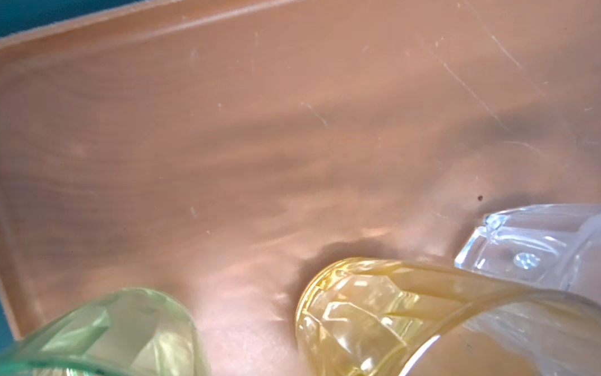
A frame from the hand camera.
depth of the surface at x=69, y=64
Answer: 14.5 cm
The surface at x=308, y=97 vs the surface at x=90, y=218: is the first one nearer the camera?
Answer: nope
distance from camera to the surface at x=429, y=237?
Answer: 20.3 cm
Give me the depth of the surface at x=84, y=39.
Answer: 14.7 cm
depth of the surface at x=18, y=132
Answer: 13.9 cm
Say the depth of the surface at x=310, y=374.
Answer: 17.8 cm
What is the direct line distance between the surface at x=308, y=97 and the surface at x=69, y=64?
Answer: 10.4 cm
